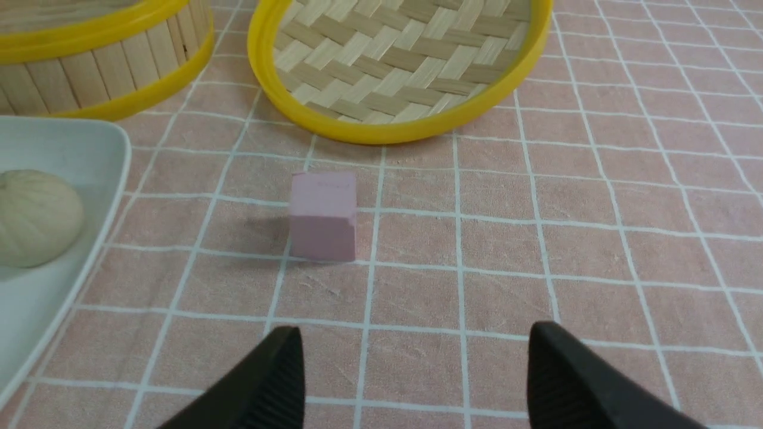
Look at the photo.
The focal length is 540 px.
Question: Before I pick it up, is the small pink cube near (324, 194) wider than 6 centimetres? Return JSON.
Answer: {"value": false}

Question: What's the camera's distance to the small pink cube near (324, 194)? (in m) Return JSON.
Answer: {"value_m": 0.283}

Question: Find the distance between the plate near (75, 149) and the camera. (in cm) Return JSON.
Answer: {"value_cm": 33.1}

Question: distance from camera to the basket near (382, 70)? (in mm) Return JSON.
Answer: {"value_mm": 403}

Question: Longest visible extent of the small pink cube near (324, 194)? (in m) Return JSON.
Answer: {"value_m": 0.048}

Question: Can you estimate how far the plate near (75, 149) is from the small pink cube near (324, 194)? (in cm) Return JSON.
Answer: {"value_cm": 16.7}

